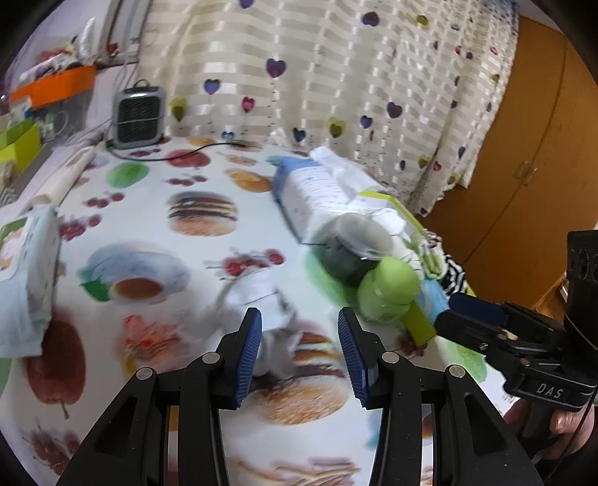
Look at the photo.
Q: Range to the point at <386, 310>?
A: 21.0 centimetres.
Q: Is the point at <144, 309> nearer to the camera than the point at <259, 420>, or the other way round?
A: The point at <259, 420>.
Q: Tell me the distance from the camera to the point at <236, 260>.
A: 24.1 centimetres.
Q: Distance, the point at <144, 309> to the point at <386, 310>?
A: 22.6 centimetres.
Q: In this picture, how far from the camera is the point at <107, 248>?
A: 19.1 centimetres.
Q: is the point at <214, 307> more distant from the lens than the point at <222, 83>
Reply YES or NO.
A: NO.
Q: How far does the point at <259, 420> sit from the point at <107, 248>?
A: 23.0 centimetres.
